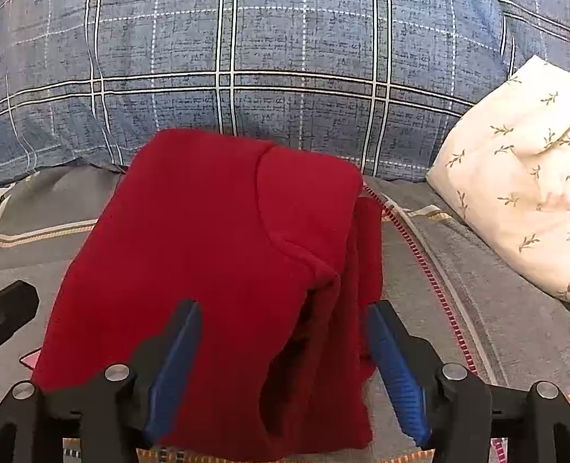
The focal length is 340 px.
camera range to the spot at pixel (21,33):
27.7cm
which nearer the spot at pixel (545,350) or the spot at pixel (27,81):
the spot at pixel (545,350)
farther from camera (the spot at pixel (514,91) vs the spot at pixel (173,383)):
the spot at pixel (514,91)
the spot at pixel (371,19) depth estimate:
28.4cm
the spot at pixel (468,120) observed depth:
30.0cm
the spot at pixel (173,383) distance from the spot at pixel (27,81):
42.6cm
